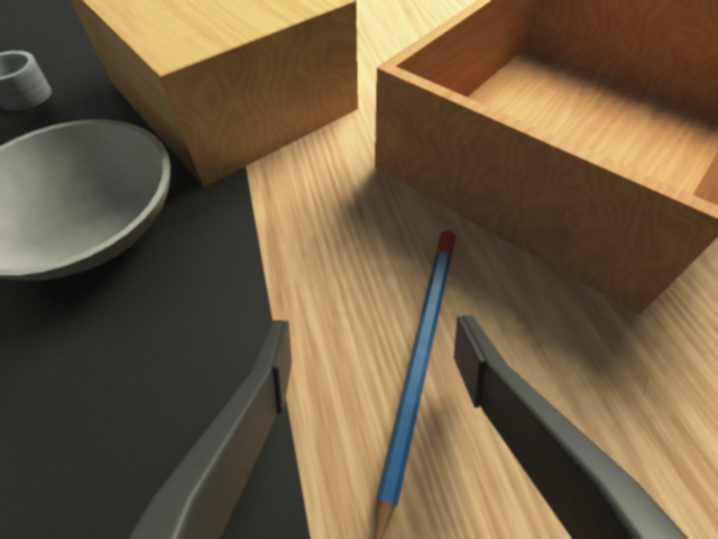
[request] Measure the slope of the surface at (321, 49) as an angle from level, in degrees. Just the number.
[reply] 90
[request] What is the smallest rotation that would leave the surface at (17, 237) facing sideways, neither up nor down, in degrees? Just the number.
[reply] 69
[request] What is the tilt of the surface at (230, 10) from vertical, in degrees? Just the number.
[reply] 90
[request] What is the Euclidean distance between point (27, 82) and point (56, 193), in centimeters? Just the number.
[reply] 9.7
